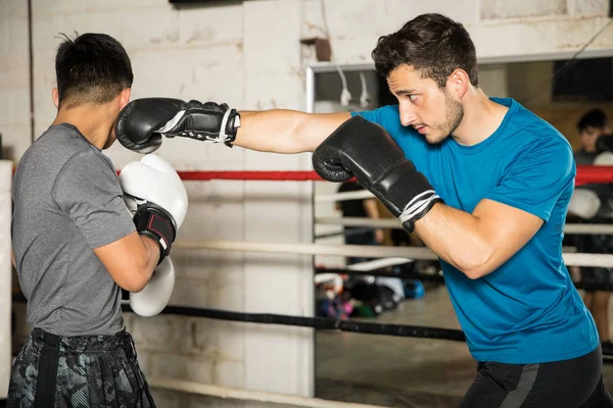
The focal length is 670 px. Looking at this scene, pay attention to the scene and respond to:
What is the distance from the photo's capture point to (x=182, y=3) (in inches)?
123

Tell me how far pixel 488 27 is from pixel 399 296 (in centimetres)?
359

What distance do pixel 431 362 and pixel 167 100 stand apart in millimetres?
3025

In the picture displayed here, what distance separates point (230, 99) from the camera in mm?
3086

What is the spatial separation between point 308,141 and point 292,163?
46.4 inches

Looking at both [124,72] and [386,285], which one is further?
[386,285]

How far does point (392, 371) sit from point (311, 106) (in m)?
1.83

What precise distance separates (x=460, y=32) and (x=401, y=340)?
361 centimetres

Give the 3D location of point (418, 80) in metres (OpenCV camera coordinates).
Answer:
(0.25, -0.27, 1.48)

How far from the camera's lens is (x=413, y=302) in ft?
20.4

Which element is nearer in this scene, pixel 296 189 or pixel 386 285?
pixel 296 189

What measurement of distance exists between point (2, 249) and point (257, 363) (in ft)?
3.91

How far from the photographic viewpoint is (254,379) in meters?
3.06

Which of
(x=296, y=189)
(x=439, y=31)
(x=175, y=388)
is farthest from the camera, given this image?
(x=296, y=189)

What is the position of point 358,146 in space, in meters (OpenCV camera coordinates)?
(0.11, -0.12, 1.43)

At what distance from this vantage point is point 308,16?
2926 millimetres

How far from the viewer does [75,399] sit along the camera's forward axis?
1469mm

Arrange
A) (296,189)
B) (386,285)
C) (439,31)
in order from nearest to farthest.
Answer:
(439,31), (296,189), (386,285)

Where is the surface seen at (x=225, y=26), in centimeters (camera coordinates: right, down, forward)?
(-37, -82, 308)

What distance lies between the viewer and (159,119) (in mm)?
1610

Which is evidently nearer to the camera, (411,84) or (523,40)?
(411,84)

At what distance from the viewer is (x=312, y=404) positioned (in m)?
2.21

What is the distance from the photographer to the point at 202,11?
312 cm
